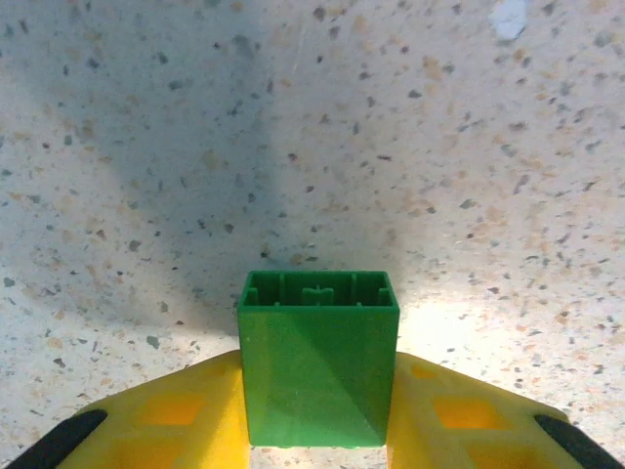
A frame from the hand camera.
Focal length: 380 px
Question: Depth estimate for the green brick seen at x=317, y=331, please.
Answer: approximately 8.0cm

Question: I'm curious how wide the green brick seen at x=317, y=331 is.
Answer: approximately 3.3cm

